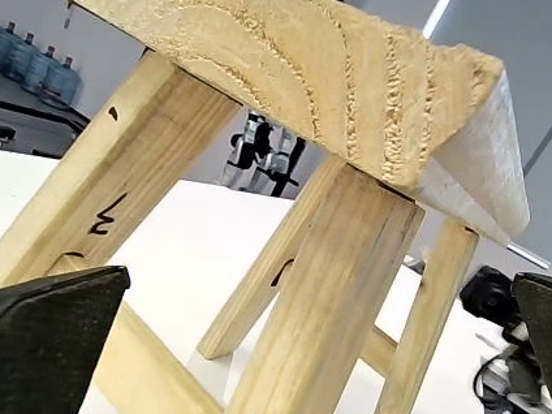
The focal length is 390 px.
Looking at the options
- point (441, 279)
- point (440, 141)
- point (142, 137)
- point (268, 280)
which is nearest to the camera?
point (440, 141)

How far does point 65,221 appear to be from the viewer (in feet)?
0.586

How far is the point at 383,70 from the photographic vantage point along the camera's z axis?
8.0 centimetres

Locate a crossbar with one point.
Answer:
(155,382)

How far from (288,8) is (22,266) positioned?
148 millimetres

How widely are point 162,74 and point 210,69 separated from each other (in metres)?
0.054

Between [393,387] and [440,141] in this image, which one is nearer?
[440,141]

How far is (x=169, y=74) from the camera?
0.167 metres

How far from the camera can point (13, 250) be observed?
0.179m

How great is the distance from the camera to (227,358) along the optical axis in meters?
0.361

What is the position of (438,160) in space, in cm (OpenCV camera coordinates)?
(3.2, -0.9, 7.6)

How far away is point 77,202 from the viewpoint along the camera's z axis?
0.178m

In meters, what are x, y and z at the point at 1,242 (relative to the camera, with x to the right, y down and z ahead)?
(-0.113, 0.016, 0.183)

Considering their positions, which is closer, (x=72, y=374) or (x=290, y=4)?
(x=72, y=374)

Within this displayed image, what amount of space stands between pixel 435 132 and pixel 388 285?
5.7 cm

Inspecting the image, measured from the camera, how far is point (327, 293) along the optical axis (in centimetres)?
10.4

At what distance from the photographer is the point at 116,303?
98 mm

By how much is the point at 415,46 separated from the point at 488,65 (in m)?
0.014
